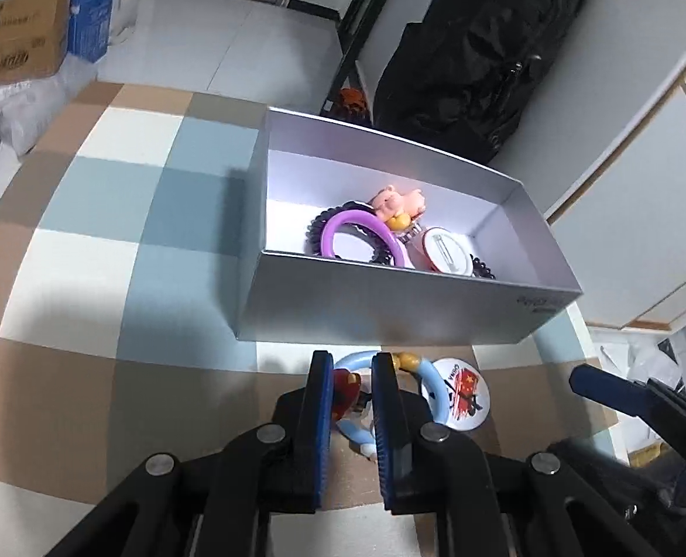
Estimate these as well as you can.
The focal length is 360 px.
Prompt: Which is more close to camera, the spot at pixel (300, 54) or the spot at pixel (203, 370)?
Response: The spot at pixel (203, 370).

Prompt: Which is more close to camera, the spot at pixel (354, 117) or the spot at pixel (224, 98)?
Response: The spot at pixel (224, 98).

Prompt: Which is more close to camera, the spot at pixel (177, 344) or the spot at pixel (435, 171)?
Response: The spot at pixel (177, 344).

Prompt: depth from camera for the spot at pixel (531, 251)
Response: Around 21.6cm.

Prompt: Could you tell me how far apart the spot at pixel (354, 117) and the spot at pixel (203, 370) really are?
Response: Around 108.3cm.

